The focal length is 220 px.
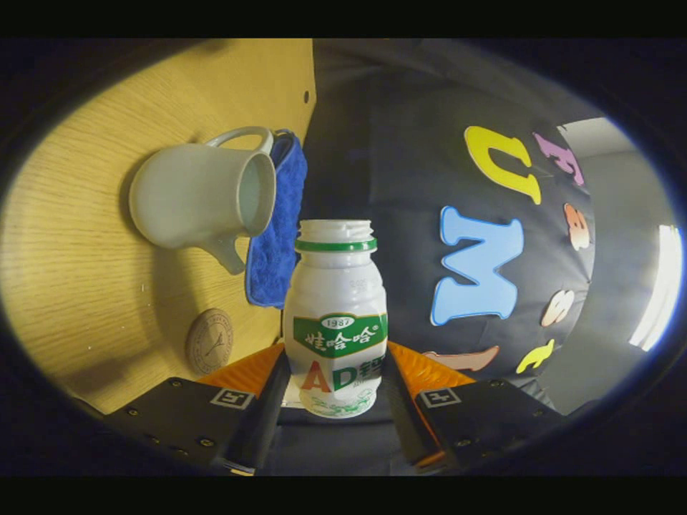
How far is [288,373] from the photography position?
11.4 centimetres

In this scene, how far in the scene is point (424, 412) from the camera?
5.6 cm

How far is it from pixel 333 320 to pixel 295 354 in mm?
37

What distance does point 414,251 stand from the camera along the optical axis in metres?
0.499

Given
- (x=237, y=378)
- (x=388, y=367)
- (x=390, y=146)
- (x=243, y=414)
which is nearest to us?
(x=243, y=414)

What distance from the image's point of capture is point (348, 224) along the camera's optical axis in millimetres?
98

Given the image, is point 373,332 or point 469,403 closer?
point 469,403

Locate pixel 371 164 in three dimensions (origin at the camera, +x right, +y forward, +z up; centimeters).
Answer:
(7.3, 48.5, 26.1)

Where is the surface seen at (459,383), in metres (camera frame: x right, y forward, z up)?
(0.062, 0.077, -0.069)

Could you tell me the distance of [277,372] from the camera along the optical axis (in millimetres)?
95

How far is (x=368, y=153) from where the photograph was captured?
48.7 centimetres

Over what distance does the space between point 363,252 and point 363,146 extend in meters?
0.510

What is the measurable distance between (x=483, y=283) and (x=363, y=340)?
59.1 centimetres

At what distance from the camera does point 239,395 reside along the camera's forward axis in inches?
2.40

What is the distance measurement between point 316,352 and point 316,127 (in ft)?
2.021

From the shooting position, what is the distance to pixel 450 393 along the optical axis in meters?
0.065

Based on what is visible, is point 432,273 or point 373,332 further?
point 432,273

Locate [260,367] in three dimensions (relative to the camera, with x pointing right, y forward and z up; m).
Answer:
(-0.045, 0.097, -0.068)

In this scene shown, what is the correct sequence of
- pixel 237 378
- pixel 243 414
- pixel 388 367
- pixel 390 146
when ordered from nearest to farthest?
1. pixel 243 414
2. pixel 237 378
3. pixel 388 367
4. pixel 390 146

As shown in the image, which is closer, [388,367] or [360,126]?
[388,367]

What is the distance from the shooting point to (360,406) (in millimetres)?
114

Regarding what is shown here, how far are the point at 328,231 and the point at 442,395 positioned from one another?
99 millimetres

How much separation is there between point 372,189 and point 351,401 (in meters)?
0.479
